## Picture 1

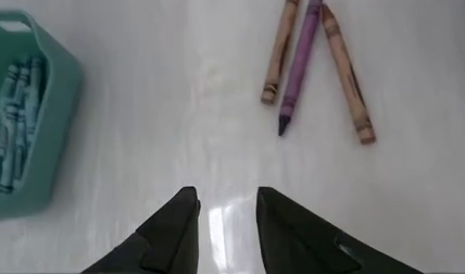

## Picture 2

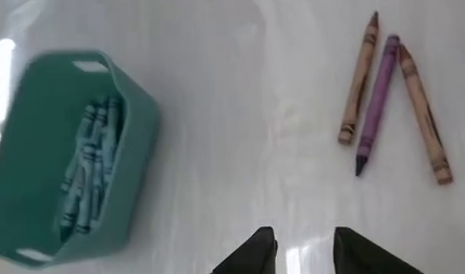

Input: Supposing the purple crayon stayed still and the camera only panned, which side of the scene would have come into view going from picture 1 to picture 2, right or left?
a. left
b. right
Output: a
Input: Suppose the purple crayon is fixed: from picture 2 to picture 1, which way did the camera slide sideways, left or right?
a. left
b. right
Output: b
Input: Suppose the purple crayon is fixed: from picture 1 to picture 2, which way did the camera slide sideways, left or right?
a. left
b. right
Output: a
